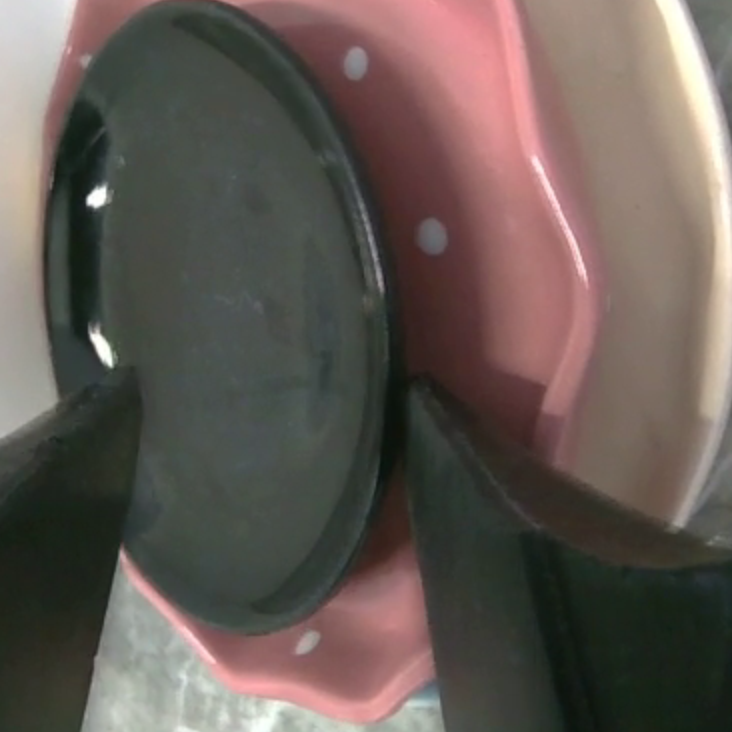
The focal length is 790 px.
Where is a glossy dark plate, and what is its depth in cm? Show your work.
Position in the image: (223, 335)
Opposite edges: (181, 0), (260, 633)
Span in pixels = sqrt((260 - 181)^2 + (633 - 0)^2) = 638 px
Physical span ≈ 14.0 cm
Depth = focal length * physical span / span in pixels = 790 * 14.0 / 638 = 17.3 cm
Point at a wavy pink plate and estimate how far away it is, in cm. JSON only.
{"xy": [461, 155], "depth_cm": 14.4}
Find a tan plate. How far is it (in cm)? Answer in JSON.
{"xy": [641, 175], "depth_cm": 12.6}
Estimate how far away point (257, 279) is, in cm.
16.5
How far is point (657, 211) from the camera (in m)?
0.12
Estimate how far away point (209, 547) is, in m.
0.19
